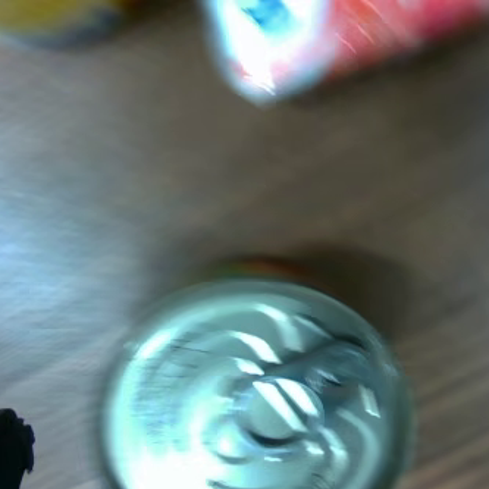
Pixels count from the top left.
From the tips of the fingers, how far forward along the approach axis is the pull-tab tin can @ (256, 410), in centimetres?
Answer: 1.8 cm
